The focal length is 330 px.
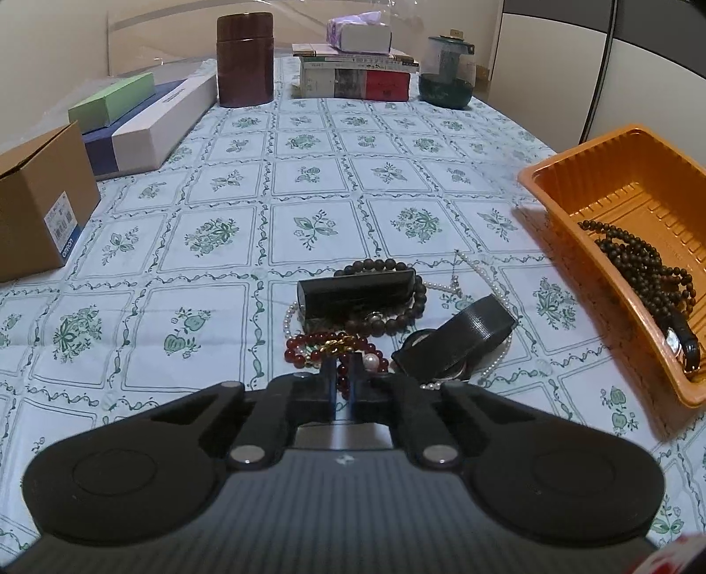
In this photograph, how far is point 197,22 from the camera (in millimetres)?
1198

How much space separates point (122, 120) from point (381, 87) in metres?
0.47

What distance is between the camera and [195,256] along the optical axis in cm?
22.8

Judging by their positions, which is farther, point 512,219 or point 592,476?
point 512,219

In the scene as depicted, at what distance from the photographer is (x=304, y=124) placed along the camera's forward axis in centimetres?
45.1

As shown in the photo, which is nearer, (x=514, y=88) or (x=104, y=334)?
(x=104, y=334)

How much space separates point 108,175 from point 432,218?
38.8 cm

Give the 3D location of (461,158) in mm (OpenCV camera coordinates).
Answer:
(154, -159, 394)

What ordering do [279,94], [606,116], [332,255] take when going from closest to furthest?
1. [332,255]
2. [279,94]
3. [606,116]

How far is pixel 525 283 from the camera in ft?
0.74

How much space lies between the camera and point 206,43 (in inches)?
50.56

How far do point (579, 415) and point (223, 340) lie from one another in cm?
21.4

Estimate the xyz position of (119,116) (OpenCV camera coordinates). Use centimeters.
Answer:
(-32.3, -23.5, 35.1)

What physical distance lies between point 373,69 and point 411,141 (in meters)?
0.25

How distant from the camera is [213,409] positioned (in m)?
0.08

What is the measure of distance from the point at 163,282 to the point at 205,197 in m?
0.12

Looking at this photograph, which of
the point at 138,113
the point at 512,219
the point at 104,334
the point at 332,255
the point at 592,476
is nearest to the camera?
the point at 592,476

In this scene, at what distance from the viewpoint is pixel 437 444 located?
0.06 meters

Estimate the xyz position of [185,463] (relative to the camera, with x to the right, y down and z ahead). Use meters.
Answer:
(-0.031, 0.037, 0.053)

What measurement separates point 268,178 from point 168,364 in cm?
22.1

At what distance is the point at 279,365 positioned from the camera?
16.8 centimetres

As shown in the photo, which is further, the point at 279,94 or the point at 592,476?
the point at 279,94

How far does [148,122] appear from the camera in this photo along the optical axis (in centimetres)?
31.6
